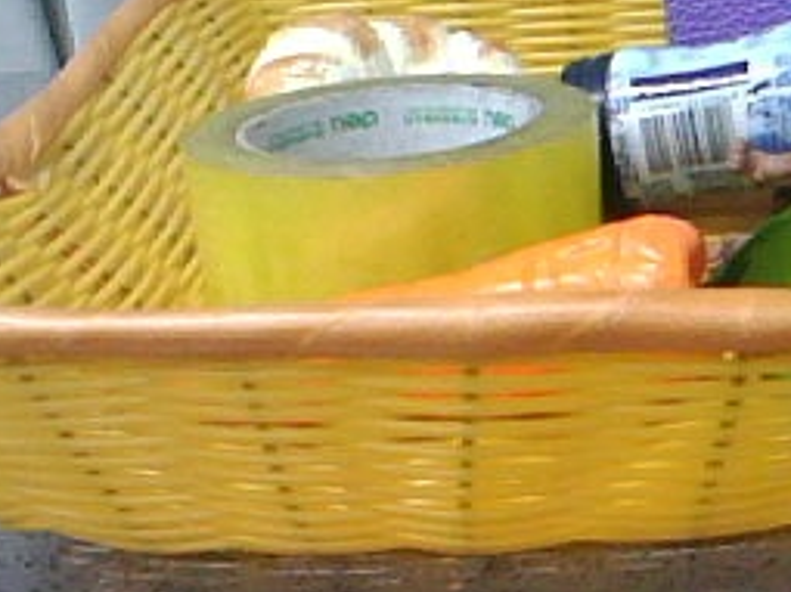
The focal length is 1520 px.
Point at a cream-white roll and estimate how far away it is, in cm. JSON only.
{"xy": [373, 51], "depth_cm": 50.4}
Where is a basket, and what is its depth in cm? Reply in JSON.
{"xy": [528, 407], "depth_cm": 26.3}
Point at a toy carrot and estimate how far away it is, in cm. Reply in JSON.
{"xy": [541, 258], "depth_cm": 33.0}
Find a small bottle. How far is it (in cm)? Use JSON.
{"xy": [699, 103], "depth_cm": 43.7}
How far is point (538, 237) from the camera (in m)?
0.380
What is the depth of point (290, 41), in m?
0.504
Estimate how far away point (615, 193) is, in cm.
46.0
